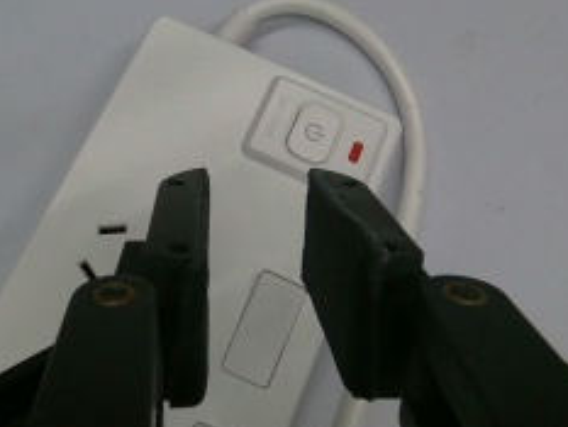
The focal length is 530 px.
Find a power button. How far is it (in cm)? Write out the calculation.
Pixel: (318, 125)
Edges: (302, 159), (325, 108)
Span in the image = √((325 − 302)² + (159 − 108)²) = 56 px
Physical span ≈ 1.7 cm
Depth = focal length × physical span / span in the image = 530 × 1.7 / 56 = 16.1 cm
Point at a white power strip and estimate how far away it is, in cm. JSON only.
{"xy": [215, 111], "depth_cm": 15.9}
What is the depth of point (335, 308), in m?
0.095
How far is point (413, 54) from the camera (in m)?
0.195
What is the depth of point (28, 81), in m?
0.185
